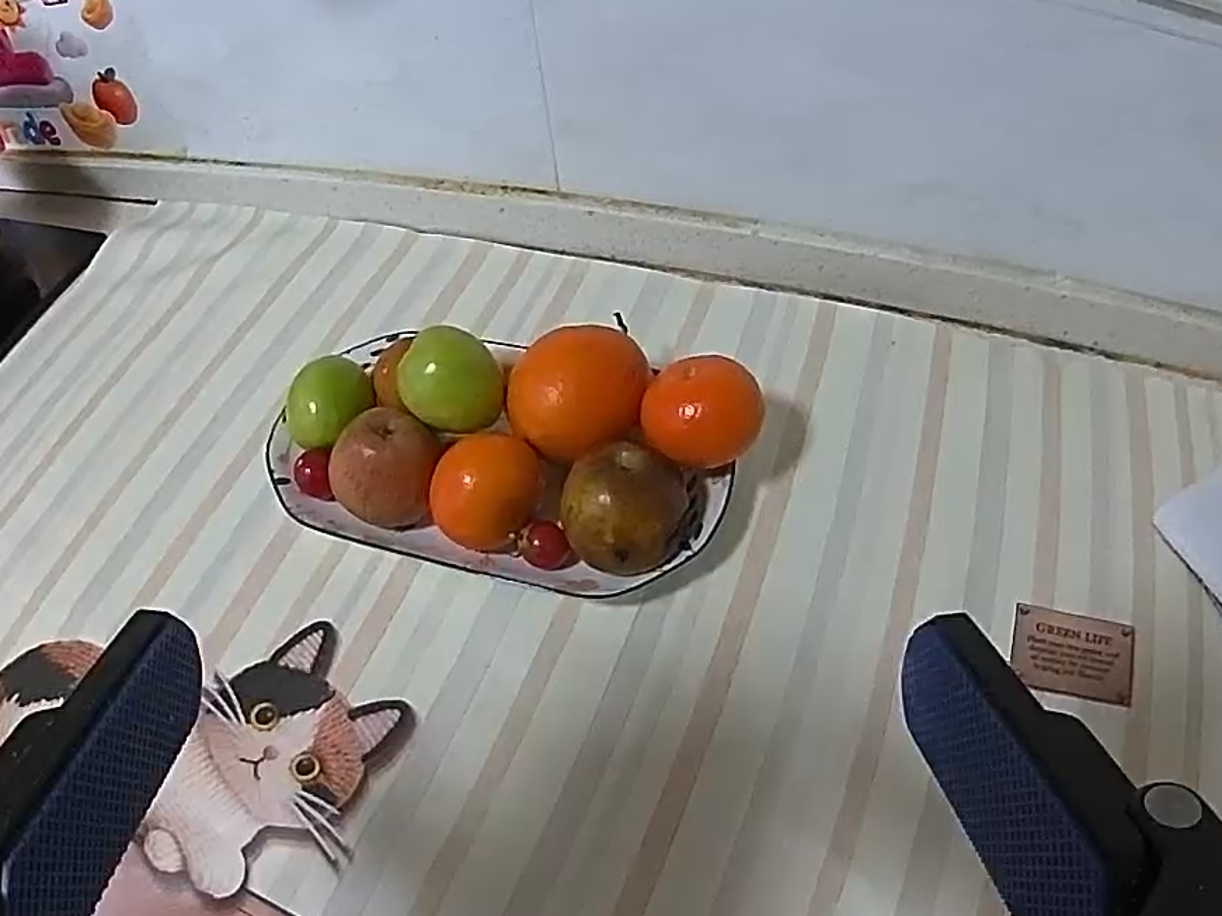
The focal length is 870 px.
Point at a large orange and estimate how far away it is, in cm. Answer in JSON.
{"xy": [581, 379], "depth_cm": 44.5}
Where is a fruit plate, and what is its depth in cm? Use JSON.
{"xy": [706, 487], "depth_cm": 45.1}
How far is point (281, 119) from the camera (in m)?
0.657
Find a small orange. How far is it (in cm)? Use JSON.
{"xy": [706, 404], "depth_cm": 42.3}
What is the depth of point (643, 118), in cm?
54.0
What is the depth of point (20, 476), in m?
0.544
